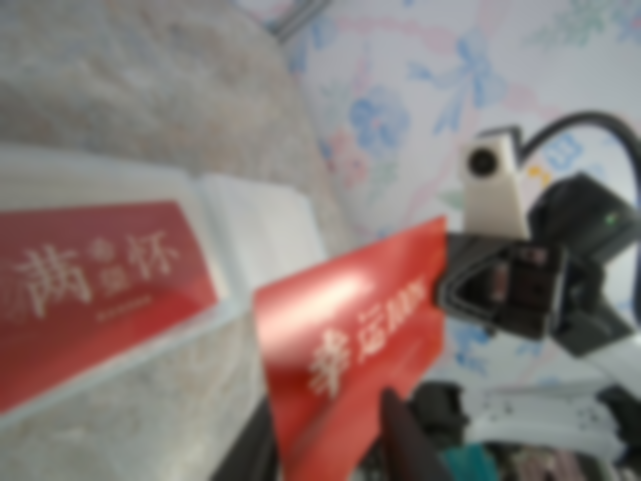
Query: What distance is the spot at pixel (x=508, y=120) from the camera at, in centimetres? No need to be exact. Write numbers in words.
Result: fifty-five centimetres
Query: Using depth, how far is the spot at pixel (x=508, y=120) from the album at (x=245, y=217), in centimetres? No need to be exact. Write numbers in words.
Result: fifty-seven centimetres
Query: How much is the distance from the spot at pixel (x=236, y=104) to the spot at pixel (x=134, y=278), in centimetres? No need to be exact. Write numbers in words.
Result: thirty-one centimetres
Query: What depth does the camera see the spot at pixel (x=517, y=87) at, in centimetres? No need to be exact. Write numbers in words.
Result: fifty-three centimetres
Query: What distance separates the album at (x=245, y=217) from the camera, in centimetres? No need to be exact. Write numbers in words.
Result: thirty-two centimetres
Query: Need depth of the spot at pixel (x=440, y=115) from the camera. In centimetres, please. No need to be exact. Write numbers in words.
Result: fifty-nine centimetres
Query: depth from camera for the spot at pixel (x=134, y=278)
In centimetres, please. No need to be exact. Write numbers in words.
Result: nineteen centimetres
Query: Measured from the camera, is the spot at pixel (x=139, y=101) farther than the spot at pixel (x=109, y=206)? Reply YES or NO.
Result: YES
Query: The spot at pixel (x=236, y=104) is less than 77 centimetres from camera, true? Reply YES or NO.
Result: YES
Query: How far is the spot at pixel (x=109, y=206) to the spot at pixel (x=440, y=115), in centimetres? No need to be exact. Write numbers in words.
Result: sixty-two centimetres
